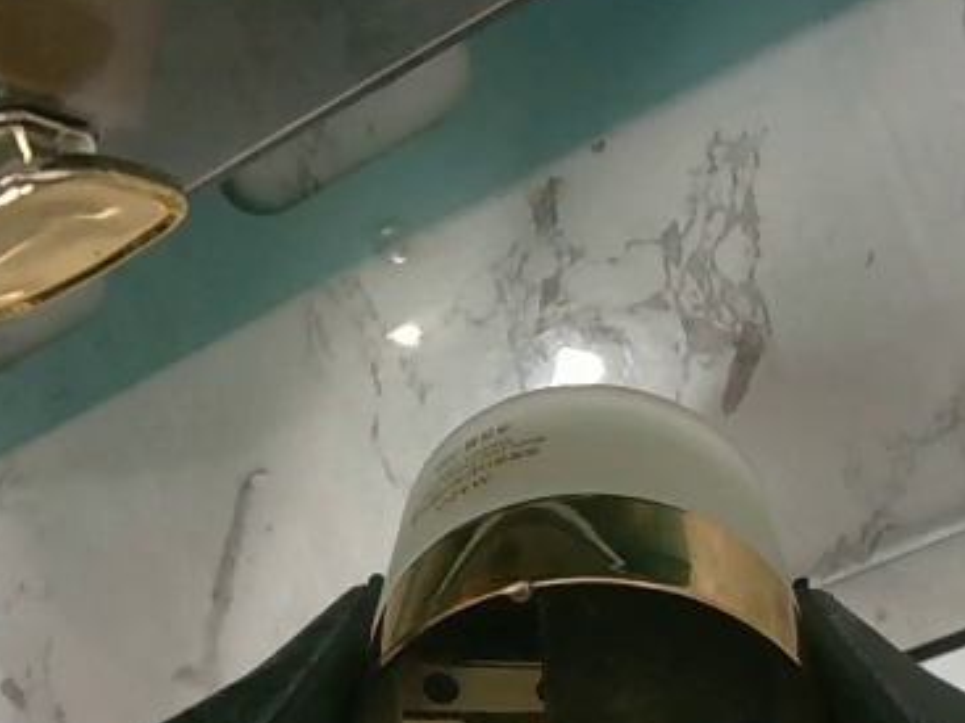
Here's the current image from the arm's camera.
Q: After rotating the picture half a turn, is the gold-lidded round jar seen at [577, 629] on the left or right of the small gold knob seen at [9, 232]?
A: left
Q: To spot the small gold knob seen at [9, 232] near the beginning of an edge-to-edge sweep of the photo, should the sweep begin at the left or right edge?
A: left
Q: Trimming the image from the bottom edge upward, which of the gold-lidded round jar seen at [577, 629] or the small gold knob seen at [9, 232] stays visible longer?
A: the small gold knob
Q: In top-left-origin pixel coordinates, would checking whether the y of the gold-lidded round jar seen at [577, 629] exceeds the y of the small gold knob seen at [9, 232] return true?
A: yes
